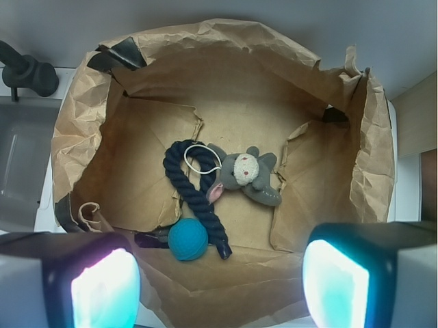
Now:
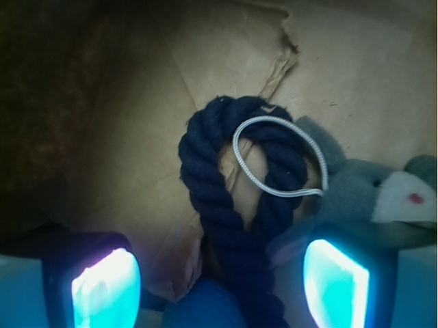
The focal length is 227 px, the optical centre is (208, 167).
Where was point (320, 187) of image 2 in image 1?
[219, 166]
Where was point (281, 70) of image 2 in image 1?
[197, 128]
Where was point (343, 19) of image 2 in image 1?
[217, 104]
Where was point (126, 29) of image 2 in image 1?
[126, 119]
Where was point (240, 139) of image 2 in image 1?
[187, 156]
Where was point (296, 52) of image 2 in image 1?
[202, 120]
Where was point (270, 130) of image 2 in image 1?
[197, 150]
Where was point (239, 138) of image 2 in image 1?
[186, 155]
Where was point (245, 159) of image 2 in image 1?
[191, 164]
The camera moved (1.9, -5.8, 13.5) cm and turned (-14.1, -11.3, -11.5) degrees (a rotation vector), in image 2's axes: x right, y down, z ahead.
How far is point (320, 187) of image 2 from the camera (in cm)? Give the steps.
Match in image 1: (219, 166)
Lens distortion: small
Without the rotation = (219, 166) rotated by (14.1, 11.3, 11.5) degrees = (272, 115)
Parallax in y = 115 − 187 = -72 px
Pixels from centre = 115 − 167 = -52 px
Depth = (focal length × move down − pixels from centre × move ahead) / parallax = (227 × (-5.8) − (-52) × 13.5) / (-72) = (-1316.6 − (-702)) / (-72) = -614.6 / (-72) = 8.5 cm
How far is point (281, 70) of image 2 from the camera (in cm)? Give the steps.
Match in image 1: (197, 128)
Lens distortion: small
Without the rotation = (197, 128) rotated by (14.1, 11.3, 11.5) degrees = (258, 69)
Parallax in x = 258 − 281 = -23 px
Pixels from centre = 258 − 208 = 50 px
Depth = (focal length × move right − pixels from centre × move ahead) / parallax = (227 × 1.9 − 50 × 13.5) / (-23) = (431.3 − 675) / (-23) = -243.7 / (-23) = 10.6 cm
